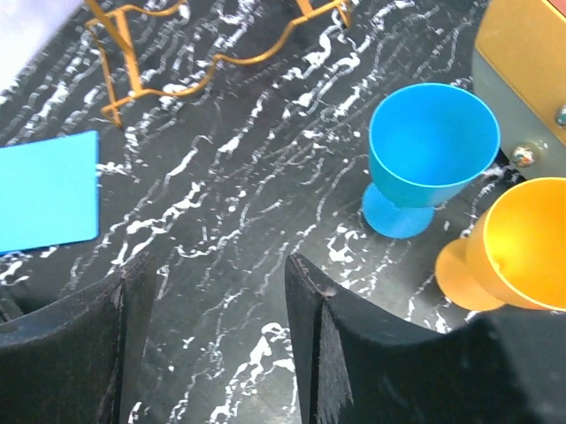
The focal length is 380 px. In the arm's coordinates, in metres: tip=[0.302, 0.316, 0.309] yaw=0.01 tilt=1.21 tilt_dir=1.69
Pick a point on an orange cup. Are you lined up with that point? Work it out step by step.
Orange cup: pixel (531, 262)
Spot straight below the gripper: (300, 314)
Offset right in the picture ≈ 0.189 m
Offset up in the picture ≈ 0.026 m
Picture right, in the arm's axes = (cos(yaw), sin(yaw)) = (cos(0.01), sin(0.01)) = (1.000, 0.010)
Picture up, in the arm's axes = (-sin(yaw), cos(yaw)) = (-0.010, 1.000)
Move = offset right × picture right + offset up × picture up = 0.189 × (1.000, 0.010) + 0.026 × (-0.010, 1.000) = (0.189, 0.028) m
Target = tip + move = (0.302, 0.316) + (0.189, 0.028) = (0.491, 0.344) m
Distance to move = √(0.189² + 0.028²) = 0.191 m
Lined up (within 0.02 m)? 0.191 ≥ 0.02, so no
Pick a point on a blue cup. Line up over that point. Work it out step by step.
Blue cup: pixel (434, 134)
Spot straight below the gripper: (300, 314)
Offset right in the picture ≈ 0.131 m
Offset up in the picture ≈ 0.131 m
Picture right, in the arm's axes = (cos(yaw), sin(yaw)) = (cos(0.01), sin(0.01)) = (1.000, 0.010)
Picture up, in the arm's axes = (-sin(yaw), cos(yaw)) = (-0.010, 1.000)
Move = offset right × picture right + offset up × picture up = 0.131 × (1.000, 0.010) + 0.131 × (-0.010, 1.000) = (0.130, 0.132) m
Target = tip + move = (0.302, 0.316) + (0.130, 0.132) = (0.432, 0.448) m
Distance to move = √(0.130² + 0.132²) = 0.185 m
Lined up before moving (within 0.02 m)? 0.185 ≥ 0.02, so no
